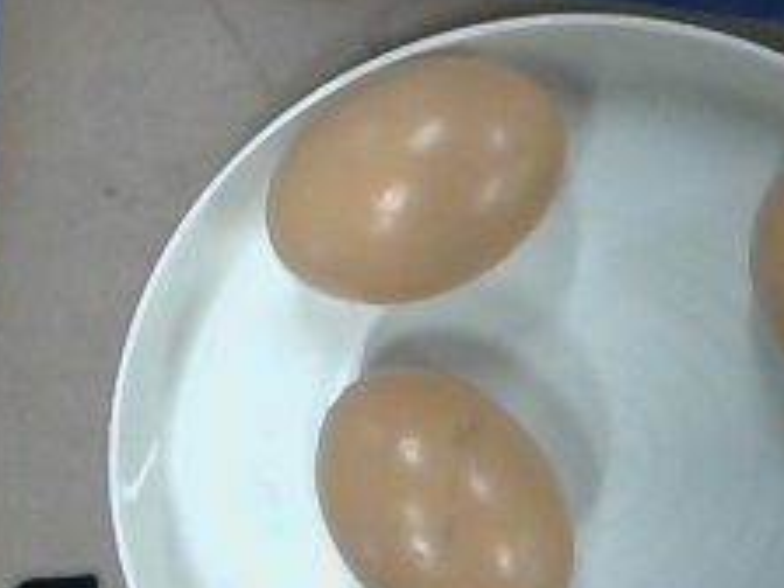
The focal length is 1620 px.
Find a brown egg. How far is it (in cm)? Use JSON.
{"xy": [411, 183], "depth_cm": 28.9}
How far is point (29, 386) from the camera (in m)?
0.336
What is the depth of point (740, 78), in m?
0.303
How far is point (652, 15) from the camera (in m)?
0.315
